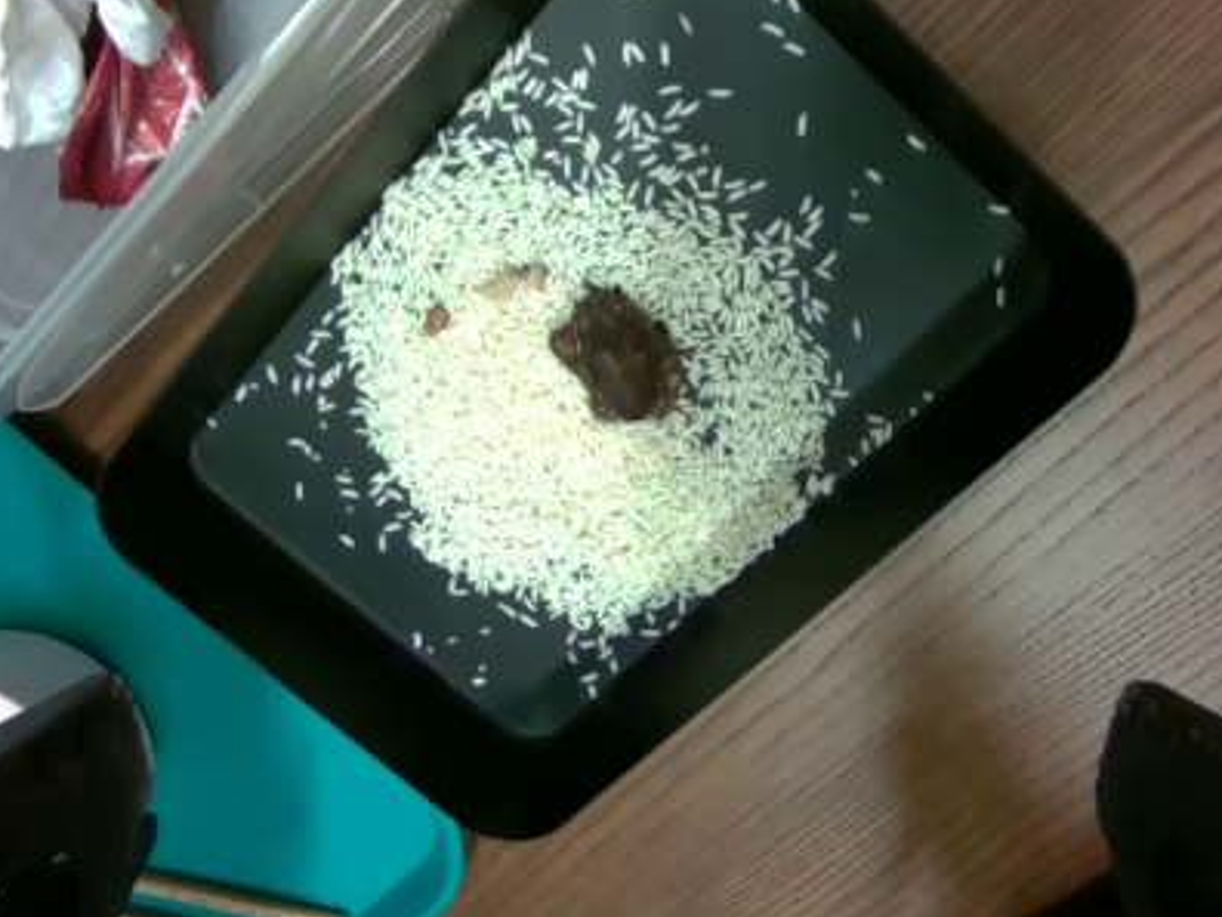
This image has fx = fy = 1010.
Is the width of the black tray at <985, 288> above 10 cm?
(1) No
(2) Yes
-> 2
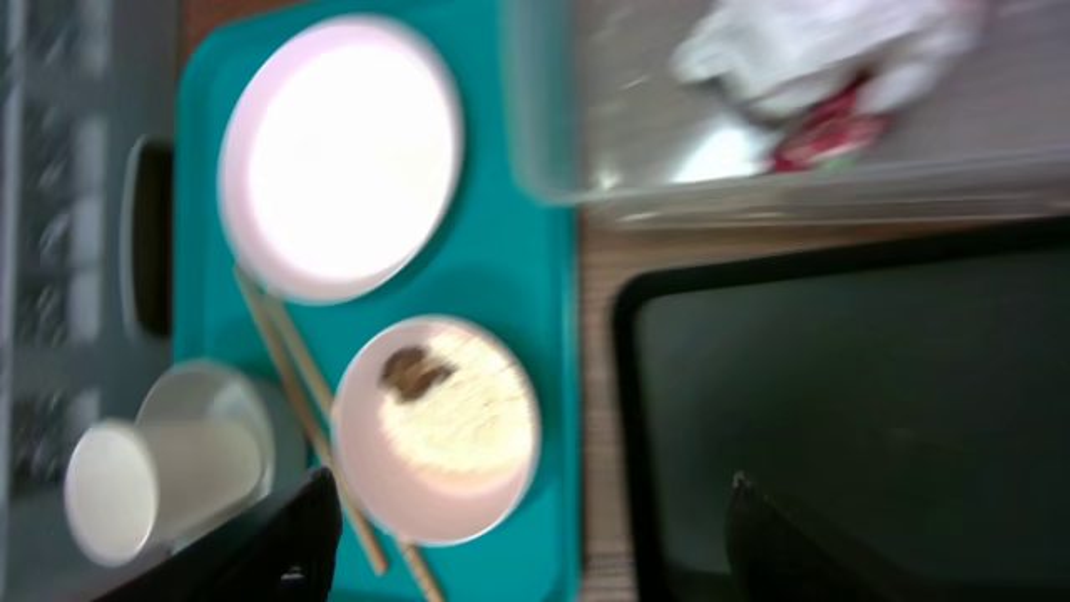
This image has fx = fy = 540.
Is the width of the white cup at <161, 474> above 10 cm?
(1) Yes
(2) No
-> 2
